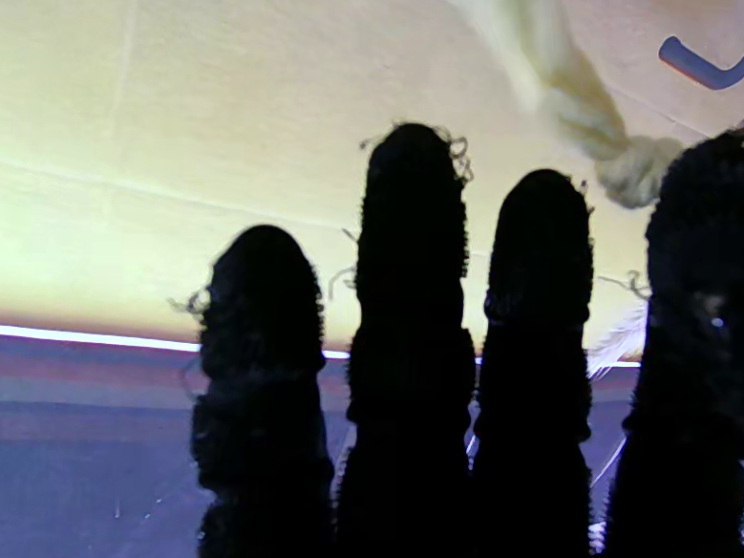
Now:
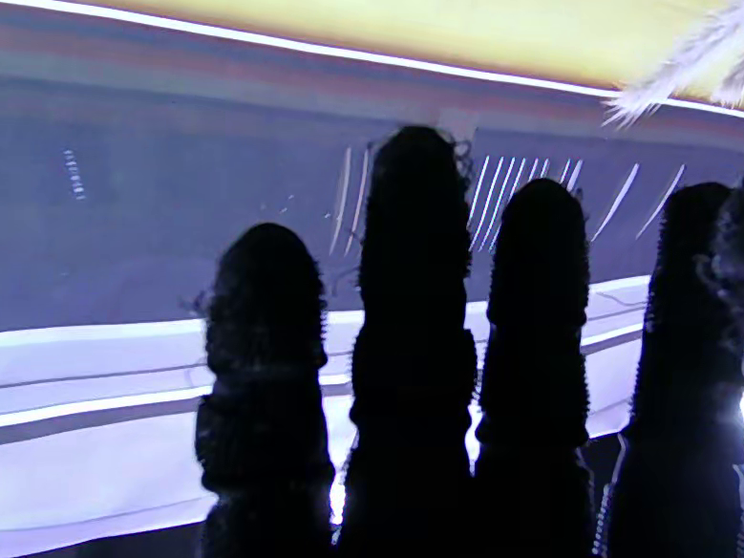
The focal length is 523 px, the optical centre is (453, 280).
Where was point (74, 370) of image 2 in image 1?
out of view
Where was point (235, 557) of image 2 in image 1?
on the gripper
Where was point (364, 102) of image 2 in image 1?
hidden
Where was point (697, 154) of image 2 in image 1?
hidden
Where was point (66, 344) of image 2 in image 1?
out of view
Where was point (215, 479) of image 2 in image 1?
on the gripper
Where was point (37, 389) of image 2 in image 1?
out of view
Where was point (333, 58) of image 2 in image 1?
hidden
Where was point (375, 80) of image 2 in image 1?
hidden
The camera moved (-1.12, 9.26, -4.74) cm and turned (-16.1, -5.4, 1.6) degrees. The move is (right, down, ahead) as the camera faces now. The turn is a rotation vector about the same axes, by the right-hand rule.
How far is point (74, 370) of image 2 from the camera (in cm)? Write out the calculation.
Match in image 1: out of view, so can't triangulate
Depth by eye ≈ 34.6 cm
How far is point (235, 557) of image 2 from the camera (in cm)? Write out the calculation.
Match in image 1: it moves with the camera, so can't triangulate
Depth by eye ≈ 8.3 cm
